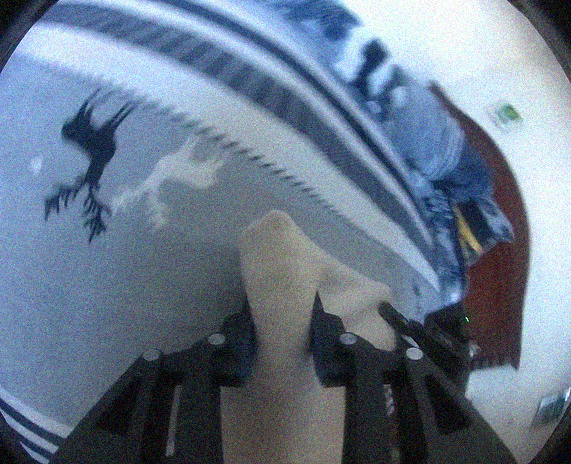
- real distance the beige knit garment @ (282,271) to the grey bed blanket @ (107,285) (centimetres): 10.2
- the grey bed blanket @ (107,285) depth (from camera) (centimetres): 9.4
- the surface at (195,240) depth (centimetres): 14.0
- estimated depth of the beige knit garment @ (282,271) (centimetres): 10.9
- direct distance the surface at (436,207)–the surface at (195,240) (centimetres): 93.9
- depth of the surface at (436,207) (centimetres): 75.1
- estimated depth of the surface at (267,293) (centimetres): 10.4
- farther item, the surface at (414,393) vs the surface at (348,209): surface at (348,209)
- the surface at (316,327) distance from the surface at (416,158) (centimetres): 80.2
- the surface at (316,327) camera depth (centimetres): 9.3
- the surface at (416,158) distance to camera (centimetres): 65.3
